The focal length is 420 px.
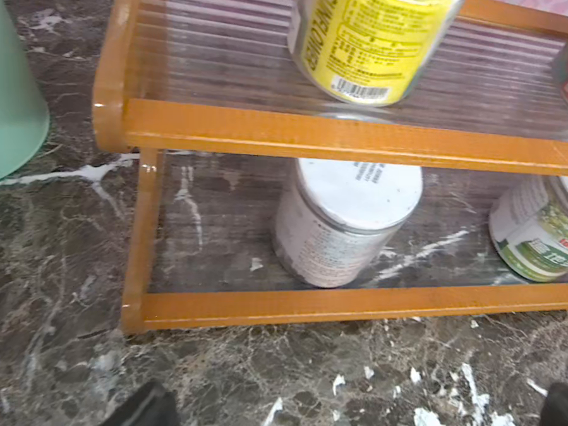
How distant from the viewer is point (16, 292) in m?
0.315

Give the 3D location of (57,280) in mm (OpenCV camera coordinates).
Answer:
(-148, 39, 322)

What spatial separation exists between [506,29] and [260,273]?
256 mm

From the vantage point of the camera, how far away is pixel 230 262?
341mm

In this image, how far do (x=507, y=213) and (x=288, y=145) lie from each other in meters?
0.243

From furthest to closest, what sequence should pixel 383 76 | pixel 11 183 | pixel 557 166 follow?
pixel 11 183
pixel 557 166
pixel 383 76

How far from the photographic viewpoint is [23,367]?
11.74 inches

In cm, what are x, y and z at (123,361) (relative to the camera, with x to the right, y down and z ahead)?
(-9.9, 8.7, 30.7)

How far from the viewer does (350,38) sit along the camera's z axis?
0.629 ft

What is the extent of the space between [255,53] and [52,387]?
0.739 ft

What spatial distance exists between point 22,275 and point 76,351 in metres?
0.062

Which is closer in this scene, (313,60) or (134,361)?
(313,60)

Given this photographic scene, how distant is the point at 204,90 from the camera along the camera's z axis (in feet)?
0.690

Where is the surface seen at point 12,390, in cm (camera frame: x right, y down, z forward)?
(-15.5, 9.5, 29.3)

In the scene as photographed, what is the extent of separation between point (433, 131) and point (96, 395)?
25.3 cm

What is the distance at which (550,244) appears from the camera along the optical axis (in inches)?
12.34

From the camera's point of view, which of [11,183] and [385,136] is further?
[11,183]

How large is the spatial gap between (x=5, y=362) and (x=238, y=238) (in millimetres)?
154

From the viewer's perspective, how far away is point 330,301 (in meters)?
0.317

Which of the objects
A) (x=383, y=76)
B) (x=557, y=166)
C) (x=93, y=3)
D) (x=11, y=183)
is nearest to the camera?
(x=383, y=76)

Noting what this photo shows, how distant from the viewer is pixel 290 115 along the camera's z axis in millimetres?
209

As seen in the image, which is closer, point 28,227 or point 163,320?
point 163,320

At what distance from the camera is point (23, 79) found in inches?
12.48
